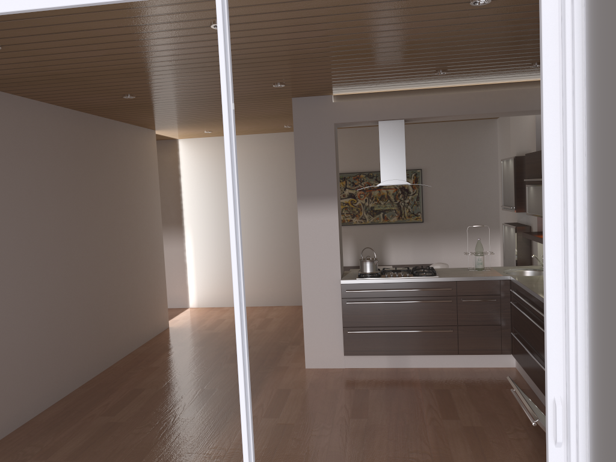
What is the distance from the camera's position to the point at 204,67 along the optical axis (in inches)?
150

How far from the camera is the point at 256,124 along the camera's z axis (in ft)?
23.1

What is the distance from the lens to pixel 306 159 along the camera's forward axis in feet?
17.2

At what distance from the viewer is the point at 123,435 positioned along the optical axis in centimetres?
408

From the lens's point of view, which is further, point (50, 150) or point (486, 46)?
point (50, 150)

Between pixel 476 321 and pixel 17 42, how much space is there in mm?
4291

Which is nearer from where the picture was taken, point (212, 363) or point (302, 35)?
point (302, 35)

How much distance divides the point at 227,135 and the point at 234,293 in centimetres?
55

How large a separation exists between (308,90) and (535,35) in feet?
6.78

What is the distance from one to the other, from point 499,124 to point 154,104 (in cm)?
491

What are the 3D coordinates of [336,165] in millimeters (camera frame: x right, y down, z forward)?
(282, -645, 5269)

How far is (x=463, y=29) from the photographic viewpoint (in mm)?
3172

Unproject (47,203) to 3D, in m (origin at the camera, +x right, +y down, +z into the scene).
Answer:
(-2.34, -0.25, 4.79)

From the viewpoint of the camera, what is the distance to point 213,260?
27.9 ft

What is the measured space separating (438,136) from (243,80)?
4.35m

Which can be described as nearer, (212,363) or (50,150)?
(50,150)

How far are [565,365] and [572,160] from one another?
26.5 inches

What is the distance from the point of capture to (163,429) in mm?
4146

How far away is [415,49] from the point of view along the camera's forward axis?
357cm

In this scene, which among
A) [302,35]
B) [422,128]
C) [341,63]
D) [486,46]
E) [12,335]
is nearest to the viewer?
[302,35]

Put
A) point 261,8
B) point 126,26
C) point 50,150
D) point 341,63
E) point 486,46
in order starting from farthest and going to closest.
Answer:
point 50,150, point 341,63, point 486,46, point 126,26, point 261,8

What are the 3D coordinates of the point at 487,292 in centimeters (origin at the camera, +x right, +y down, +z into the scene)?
(169, 58, 503)

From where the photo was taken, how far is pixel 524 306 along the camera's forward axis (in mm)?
4525
